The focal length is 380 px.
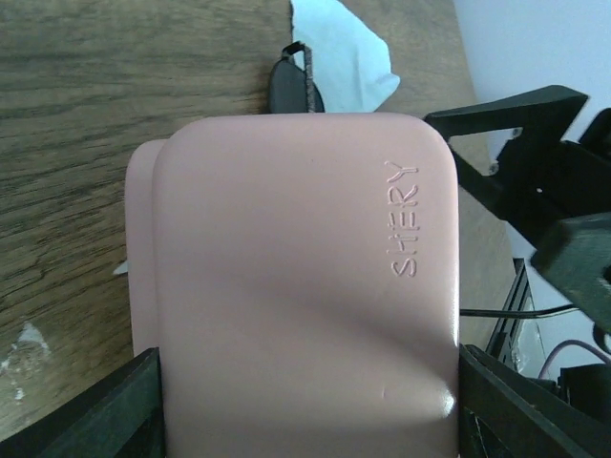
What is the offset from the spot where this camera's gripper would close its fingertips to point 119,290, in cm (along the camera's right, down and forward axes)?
(-7.4, -1.2, 4.9)

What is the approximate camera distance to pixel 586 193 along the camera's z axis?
6.62 inches

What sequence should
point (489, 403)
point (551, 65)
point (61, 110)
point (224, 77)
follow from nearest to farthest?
point (489, 403) → point (61, 110) → point (224, 77) → point (551, 65)

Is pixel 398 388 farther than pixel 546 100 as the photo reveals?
No

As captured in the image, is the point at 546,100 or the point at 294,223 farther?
the point at 546,100

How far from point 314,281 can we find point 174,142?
4.0 centimetres

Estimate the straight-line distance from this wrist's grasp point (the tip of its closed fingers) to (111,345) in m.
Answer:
0.087

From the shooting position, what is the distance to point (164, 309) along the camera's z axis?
0.075m

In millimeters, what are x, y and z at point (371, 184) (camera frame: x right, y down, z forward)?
(13, -10, 77)

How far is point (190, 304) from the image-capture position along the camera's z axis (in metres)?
0.075

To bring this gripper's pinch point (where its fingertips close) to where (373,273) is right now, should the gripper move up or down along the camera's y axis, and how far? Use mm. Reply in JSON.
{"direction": "up", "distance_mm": 26}

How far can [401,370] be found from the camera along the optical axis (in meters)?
0.076

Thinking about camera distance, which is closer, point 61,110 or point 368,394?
point 368,394

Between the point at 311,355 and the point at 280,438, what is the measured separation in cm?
1.8

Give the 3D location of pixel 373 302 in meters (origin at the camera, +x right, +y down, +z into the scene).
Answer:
(0.013, 0.014, 0.076)

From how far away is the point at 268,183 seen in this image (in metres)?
0.076

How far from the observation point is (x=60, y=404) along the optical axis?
0.125 meters

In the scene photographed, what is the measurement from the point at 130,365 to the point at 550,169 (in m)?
0.198

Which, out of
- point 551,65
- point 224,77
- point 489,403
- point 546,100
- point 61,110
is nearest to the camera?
point 489,403

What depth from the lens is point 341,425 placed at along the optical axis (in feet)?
0.247

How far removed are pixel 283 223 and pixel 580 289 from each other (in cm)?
7.8

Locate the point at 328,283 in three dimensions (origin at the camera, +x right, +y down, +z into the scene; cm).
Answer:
(0.4, 1.0, 7.6)

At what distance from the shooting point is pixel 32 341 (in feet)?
0.397

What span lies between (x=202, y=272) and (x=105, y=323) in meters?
0.088

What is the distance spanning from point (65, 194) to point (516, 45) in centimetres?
63.2

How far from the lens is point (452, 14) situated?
529 mm

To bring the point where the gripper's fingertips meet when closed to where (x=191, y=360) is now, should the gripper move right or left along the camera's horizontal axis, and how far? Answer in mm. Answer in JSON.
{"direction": "left", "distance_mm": 24}
